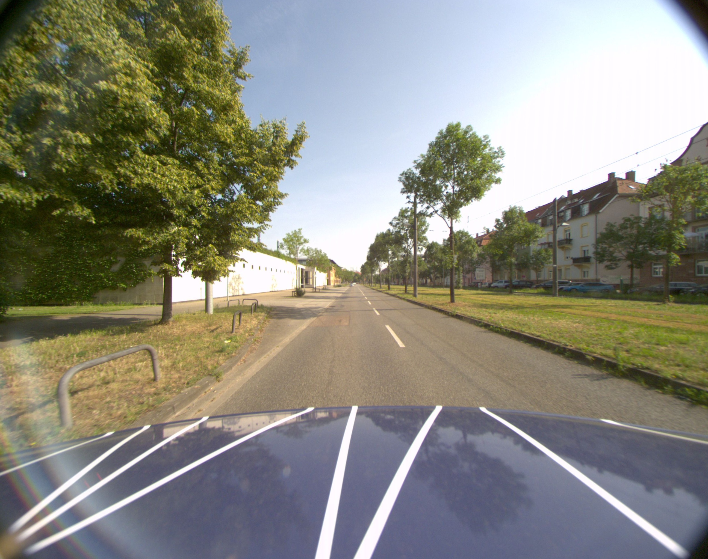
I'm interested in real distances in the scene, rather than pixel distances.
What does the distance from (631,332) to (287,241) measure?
2408 centimetres

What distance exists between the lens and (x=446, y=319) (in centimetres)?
1008

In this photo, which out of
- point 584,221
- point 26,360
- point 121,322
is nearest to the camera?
point 26,360

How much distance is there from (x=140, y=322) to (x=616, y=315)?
1930cm

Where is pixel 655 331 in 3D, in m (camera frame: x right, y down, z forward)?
(8.23, 1.34, 6.81)

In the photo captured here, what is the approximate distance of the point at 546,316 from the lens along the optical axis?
9721 mm

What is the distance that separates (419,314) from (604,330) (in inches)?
243

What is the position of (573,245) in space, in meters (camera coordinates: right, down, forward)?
(37.25, -6.30, 42.43)

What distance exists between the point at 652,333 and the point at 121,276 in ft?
82.9

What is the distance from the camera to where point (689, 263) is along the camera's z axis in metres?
27.6

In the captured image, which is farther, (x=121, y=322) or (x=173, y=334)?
(x=121, y=322)

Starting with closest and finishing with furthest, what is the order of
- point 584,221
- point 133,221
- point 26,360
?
point 26,360
point 133,221
point 584,221

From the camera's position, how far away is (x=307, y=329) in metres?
9.18

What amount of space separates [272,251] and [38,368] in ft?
117

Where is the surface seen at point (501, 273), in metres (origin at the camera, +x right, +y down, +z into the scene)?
(37.34, -2.21, 63.48)

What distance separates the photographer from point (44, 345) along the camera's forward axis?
6.32 metres

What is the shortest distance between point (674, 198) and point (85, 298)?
34.0 meters

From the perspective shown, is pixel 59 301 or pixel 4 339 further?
pixel 59 301

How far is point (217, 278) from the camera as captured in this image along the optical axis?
23.2ft

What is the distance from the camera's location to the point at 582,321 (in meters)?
8.50

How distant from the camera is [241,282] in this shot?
91.9ft

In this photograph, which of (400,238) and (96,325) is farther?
(400,238)

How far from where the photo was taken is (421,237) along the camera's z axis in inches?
961
